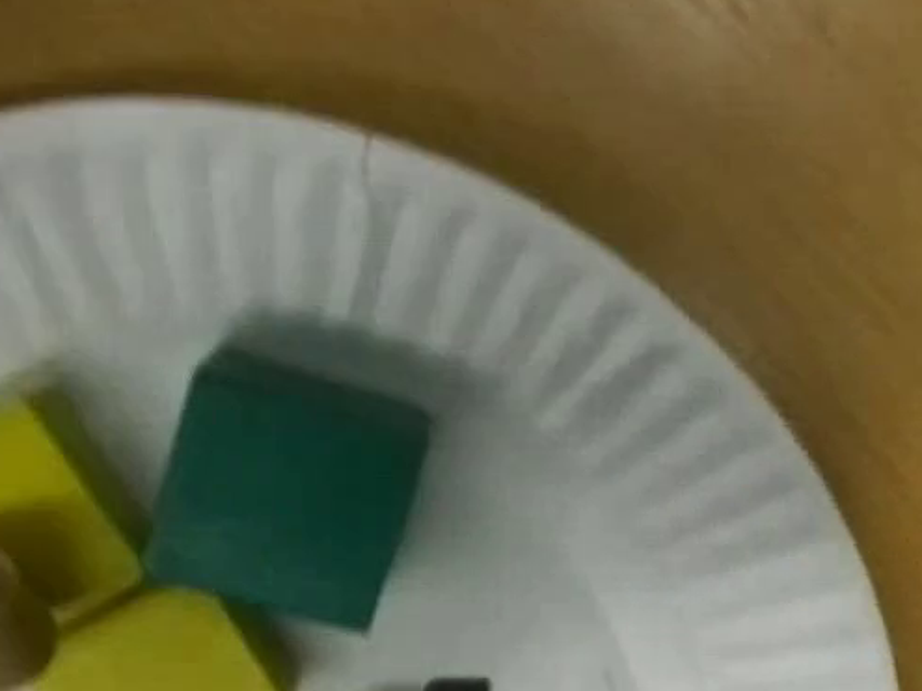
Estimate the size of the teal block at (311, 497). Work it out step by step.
Actual size ~ 3.4 cm
Opposite edges: (170, 458), (405, 524)
Apparent size = sqrt((405 - 170)**2 + (524 - 458)**2) = 244 px
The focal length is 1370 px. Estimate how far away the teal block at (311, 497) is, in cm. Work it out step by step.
Depth = focal length * actual size / apparent size = 1370 * 3.4 / 244 = 19.1 cm
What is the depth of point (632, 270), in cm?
20.4
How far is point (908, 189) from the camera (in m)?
0.219
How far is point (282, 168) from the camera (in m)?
0.197
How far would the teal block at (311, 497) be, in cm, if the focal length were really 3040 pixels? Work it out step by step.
Depth = focal length * actual size / apparent size = 3040 * 3.4 / 244 = 42.4 cm
